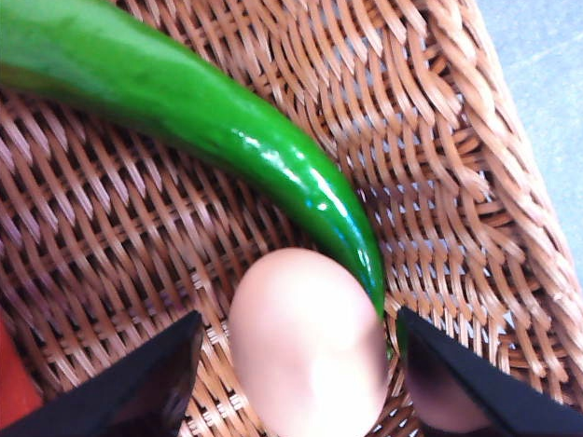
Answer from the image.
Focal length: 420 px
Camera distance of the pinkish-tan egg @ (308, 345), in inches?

4.3 in

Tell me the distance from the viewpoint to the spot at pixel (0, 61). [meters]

0.097 m

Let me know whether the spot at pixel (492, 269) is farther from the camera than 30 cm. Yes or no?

no

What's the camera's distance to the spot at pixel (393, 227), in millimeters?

138 mm

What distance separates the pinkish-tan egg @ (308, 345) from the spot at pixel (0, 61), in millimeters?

98 mm

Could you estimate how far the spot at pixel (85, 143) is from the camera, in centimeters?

13.0 cm

